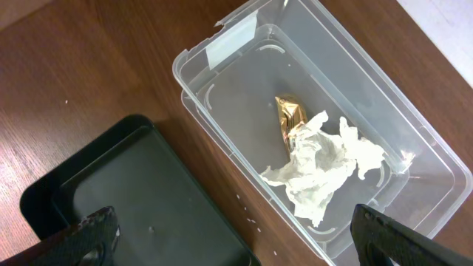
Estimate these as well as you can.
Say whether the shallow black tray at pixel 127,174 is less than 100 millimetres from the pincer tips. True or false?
False.
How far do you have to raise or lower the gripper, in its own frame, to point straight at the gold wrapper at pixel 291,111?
46 millimetres down.
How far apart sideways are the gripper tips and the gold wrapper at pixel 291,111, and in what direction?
75 millimetres right.
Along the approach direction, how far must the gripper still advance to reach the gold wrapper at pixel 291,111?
Around 240 millimetres.
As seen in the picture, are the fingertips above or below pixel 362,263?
Above.
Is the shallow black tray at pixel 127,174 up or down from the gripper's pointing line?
Down.
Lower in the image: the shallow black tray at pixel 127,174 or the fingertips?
The fingertips.
